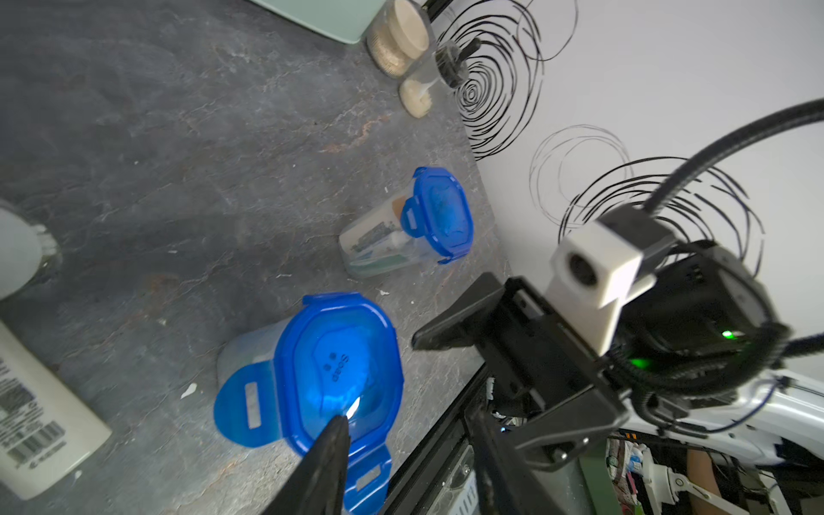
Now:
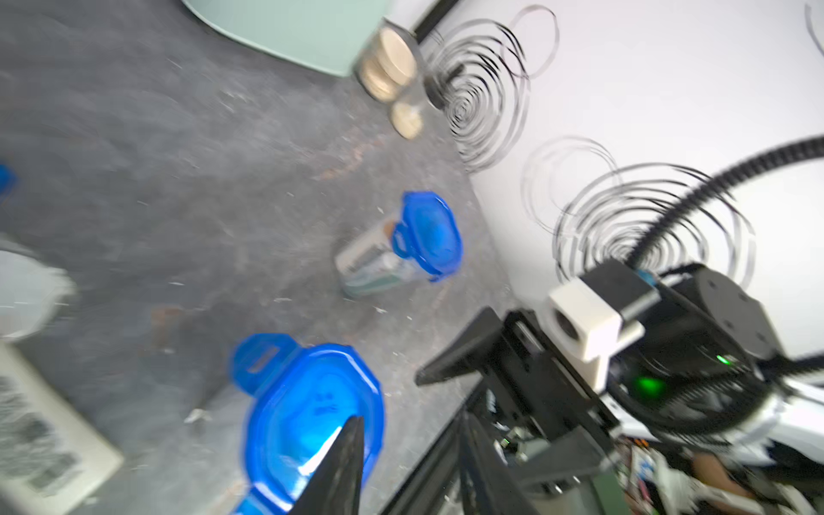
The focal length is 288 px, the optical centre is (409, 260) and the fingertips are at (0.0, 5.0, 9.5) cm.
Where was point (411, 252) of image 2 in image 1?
[423, 230]
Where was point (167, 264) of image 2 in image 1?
[161, 230]
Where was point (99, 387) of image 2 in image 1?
[87, 356]
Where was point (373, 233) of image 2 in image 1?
[380, 211]
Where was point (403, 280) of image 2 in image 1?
[411, 260]
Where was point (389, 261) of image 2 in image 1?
[397, 240]
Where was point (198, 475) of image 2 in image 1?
[193, 452]
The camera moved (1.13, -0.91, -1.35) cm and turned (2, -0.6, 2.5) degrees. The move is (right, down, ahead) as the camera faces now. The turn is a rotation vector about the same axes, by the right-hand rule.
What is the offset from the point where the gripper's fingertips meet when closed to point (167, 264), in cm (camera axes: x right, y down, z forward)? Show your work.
Match in image 1: (161, 230)
Lens distortion: small, but non-square pixels can throw off triangulation
Depth by eye ≈ 25.1 cm
Right of the camera = (x - centre x) * depth / focal length = (167 - 409) * 25.1 / 288 = -21.1 cm
Down from the camera = (y - centre y) * depth / focal length = (264 - 260) * 25.1 / 288 = 0.3 cm
From the fingertips = (right, down, depth) - fingertips = (-21.1, 0.3, 25.1) - (0.0, 5.0, 9.5) = (-21.1, -4.7, 15.6) cm
Between the fingers? no
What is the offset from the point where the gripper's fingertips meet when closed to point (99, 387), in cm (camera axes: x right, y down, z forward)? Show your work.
Match in image 1: (87, 356)
Lens distortion: small
With the camera's turn undone = (87, 356) rotated by (-2, 0.6, -2.5) degrees = (94, 380)
Disparity in y = 380 - 387 = -7 px, too small to triangulate
Depth by eye ≈ 20.5 cm
Right of the camera ≈ -22.1 cm
Down from the camera ≈ 8.5 cm
From the fingertips = (right, down, depth) - fingertips = (-22.1, 8.5, 20.5) - (0.0, 5.0, 9.5) = (-22.1, 3.5, 11.0) cm
Between the fingers? no
